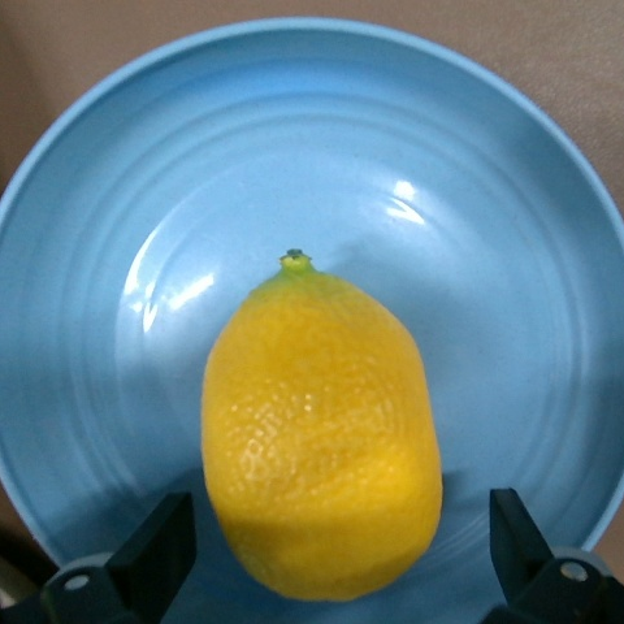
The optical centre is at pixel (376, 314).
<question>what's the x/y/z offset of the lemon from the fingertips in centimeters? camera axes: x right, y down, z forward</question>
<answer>(0.0, -3.1, -5.8)</answer>
